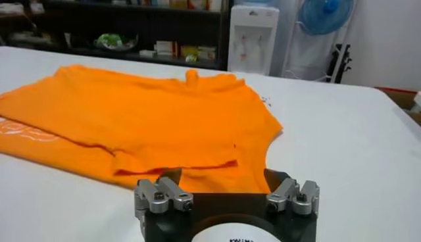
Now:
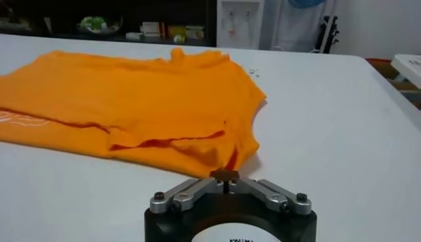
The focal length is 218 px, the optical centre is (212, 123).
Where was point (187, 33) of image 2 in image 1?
[199, 54]
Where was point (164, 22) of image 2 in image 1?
[177, 41]
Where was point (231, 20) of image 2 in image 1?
[243, 44]
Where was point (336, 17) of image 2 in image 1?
[349, 45]
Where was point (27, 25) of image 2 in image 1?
[48, 39]
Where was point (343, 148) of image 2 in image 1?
[368, 196]
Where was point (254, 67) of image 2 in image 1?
[267, 95]
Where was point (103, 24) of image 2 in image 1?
[119, 41]
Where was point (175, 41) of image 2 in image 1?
[187, 60]
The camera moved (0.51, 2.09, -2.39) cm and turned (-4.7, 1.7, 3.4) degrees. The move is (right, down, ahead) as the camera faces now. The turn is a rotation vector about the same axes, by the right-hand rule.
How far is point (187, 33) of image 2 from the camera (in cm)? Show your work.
Same point in image 1: (199, 54)
Lens distortion: small
Without the rotation = (199, 54) rotated by (4.7, -1.7, -3.4) degrees = (187, 35)
Shift in y = 35 − 33 = 2 px, too small to triangulate
Depth ≈ 174.6 cm
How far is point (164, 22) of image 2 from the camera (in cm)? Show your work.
Same point in image 1: (177, 41)
Lens distortion: small
Without the rotation = (177, 41) rotated by (4.7, -1.7, -3.4) degrees = (163, 22)
Shift in x = 163 − 164 = -1 px, too small to triangulate
Depth ≈ 182.9 cm
